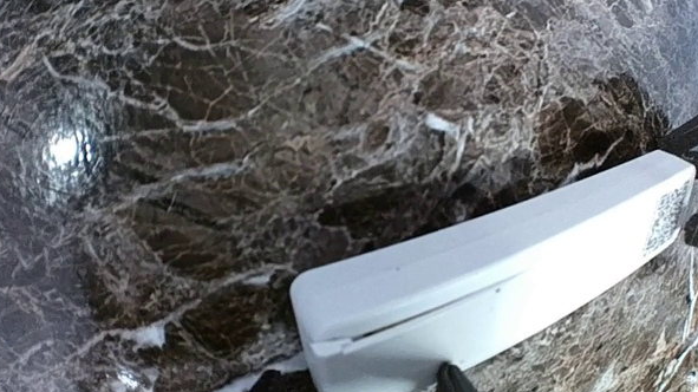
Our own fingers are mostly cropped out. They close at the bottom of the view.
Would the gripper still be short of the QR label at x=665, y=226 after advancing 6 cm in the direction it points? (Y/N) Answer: N.
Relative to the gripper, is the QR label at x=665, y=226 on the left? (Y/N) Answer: N.
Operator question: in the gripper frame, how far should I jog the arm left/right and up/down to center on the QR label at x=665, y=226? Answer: Right by 11.1 cm / up by 2.2 cm.
